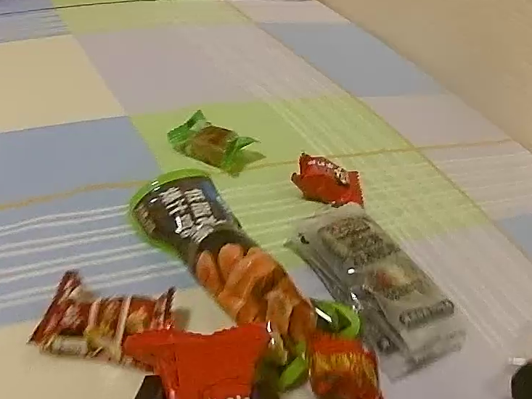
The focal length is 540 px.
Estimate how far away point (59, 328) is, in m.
0.199
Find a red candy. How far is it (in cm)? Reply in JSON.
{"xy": [326, 178], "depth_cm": 27.6}
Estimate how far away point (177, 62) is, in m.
0.394
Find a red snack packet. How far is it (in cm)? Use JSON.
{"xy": [207, 362], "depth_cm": 15.0}
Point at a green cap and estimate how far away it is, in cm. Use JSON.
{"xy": [217, 256], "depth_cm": 21.8}
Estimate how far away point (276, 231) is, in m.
0.265
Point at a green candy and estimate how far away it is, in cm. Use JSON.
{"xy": [215, 140], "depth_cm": 29.4}
